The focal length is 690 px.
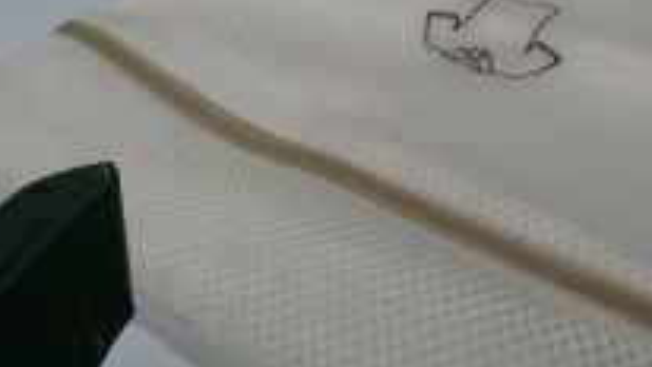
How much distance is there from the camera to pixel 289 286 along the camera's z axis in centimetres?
19.8

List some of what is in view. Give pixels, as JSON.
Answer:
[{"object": "cream mesh bag", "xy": [454, 150]}]

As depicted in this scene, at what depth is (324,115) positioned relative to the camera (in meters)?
0.26

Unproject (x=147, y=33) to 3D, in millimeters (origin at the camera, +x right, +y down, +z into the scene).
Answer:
(-76, -65, 297)

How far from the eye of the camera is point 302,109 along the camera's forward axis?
0.26m

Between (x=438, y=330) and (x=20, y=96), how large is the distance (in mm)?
184

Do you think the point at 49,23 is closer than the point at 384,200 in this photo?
No

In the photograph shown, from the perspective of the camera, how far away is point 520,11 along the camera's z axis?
1.011 ft

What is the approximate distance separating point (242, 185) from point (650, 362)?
13.4 centimetres

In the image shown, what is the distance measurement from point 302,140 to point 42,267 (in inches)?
6.89

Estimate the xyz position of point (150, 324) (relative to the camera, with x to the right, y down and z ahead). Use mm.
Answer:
(-51, 41, 204)

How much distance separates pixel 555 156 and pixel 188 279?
13.6 centimetres

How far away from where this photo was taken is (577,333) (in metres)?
0.19

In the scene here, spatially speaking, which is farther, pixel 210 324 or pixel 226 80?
pixel 226 80

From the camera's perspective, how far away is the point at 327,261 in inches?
8.02

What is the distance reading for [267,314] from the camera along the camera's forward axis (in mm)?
193

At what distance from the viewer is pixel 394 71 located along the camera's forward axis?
277 millimetres

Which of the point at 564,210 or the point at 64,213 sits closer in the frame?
the point at 64,213
